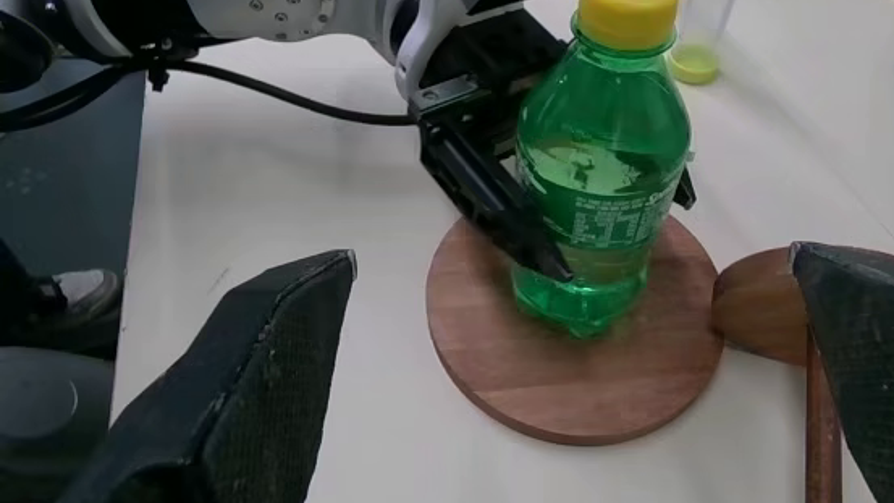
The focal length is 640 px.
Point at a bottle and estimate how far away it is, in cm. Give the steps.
Location: (602, 128)
Opposite edges: (519, 118), (680, 172)
Apparent size = √((680 - 519)² + (172 - 118)²) = 170 px
True size ≈ 5.7 cm
Distance = focal length · true size / apparent size = 640 · 5.7 / 170 = 21.5 cm
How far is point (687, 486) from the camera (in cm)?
25.3
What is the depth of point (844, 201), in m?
0.361
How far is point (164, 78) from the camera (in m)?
0.327
